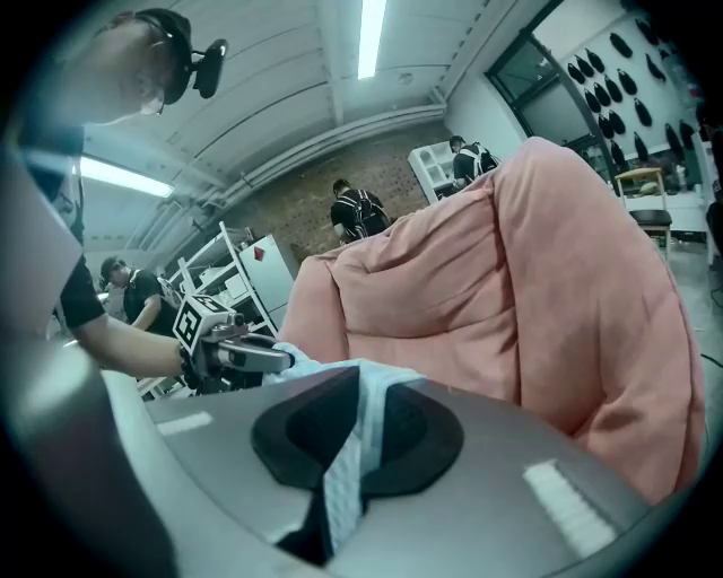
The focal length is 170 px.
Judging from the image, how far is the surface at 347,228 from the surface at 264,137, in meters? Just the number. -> 2.04
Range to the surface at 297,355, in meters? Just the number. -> 0.21
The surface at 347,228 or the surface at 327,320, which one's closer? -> surface at 327,320
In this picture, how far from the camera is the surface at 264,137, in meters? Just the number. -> 1.77
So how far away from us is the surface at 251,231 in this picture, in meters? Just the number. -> 2.43
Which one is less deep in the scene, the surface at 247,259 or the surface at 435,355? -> surface at 435,355
